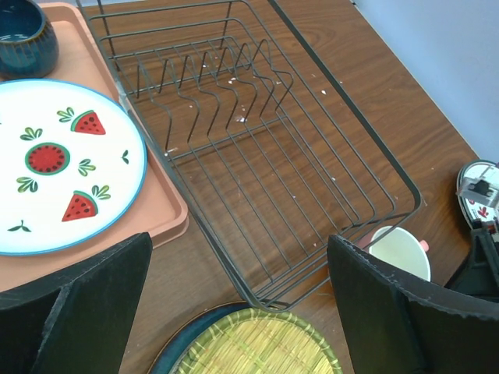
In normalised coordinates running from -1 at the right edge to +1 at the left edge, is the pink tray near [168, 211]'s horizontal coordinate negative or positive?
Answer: positive
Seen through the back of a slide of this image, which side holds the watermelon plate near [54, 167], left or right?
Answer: right
